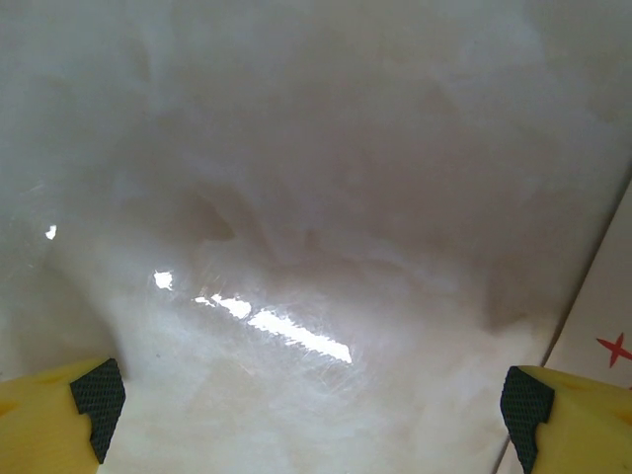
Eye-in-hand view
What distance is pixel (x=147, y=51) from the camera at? 2.8 in.
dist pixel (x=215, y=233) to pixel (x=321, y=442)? 2.8 in.
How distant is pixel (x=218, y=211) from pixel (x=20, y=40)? 1.8 in.
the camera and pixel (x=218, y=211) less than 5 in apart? Yes.
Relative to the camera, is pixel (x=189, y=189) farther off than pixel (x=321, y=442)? No.
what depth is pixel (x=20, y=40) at 2.7 in.
